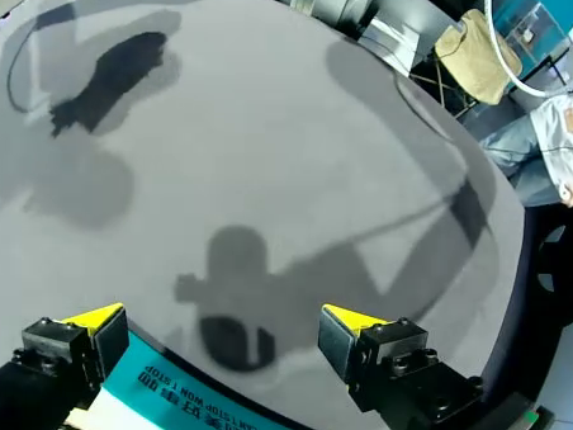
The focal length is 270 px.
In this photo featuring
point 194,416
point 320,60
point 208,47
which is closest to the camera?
point 194,416

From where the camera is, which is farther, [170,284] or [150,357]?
[170,284]

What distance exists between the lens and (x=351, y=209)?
1.170 ft

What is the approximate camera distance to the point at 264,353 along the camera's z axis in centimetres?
29.1

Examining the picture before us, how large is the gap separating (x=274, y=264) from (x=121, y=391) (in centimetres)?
21.8

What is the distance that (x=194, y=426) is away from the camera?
161 millimetres

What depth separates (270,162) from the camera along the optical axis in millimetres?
344

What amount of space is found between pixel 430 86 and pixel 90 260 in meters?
1.889

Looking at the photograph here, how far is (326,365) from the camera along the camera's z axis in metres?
0.305

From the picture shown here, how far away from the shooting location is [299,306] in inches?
12.33

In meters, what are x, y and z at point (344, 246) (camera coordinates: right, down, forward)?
(0.076, 0.041, 0.343)

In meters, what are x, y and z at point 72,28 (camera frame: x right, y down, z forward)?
(-0.419, -0.401, 0.320)

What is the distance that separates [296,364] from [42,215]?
39.4cm

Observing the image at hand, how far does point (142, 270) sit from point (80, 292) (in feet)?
0.305

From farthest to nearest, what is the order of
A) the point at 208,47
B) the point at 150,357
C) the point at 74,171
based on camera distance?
the point at 208,47, the point at 74,171, the point at 150,357

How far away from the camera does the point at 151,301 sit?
10.72 inches

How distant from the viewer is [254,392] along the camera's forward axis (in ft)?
0.907

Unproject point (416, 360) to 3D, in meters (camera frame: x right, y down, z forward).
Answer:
(0.045, 0.046, 0.071)

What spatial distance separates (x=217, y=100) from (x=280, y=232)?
20.5 cm

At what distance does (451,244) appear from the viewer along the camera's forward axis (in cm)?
39.2

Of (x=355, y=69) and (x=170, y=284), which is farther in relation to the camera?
(x=355, y=69)

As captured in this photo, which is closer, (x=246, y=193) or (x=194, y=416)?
(x=194, y=416)

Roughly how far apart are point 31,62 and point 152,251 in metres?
0.495
